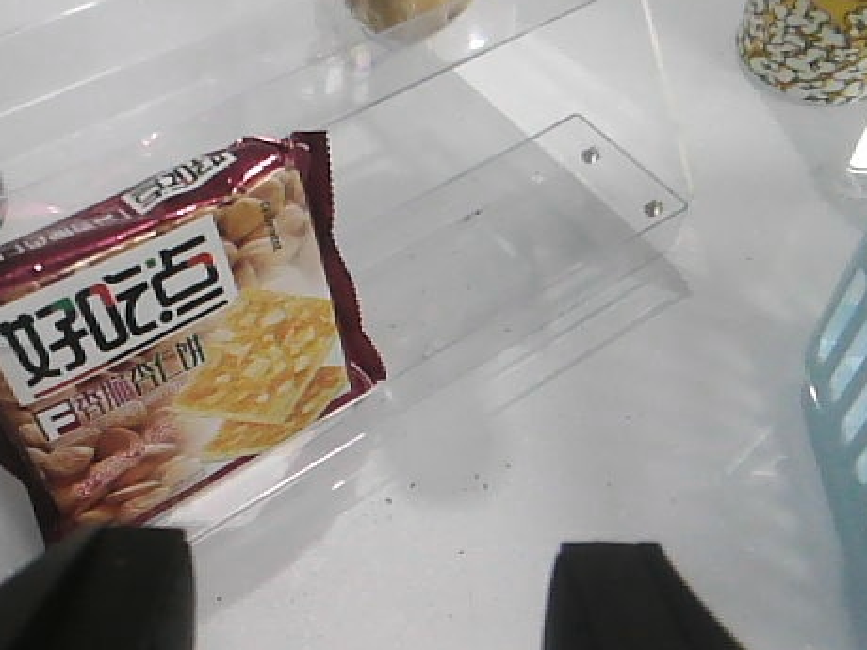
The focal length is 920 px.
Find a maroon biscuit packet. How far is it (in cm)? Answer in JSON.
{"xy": [144, 341], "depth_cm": 30.6}
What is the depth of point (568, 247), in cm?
45.9
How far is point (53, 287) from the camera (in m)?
0.280
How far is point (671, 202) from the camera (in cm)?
47.7
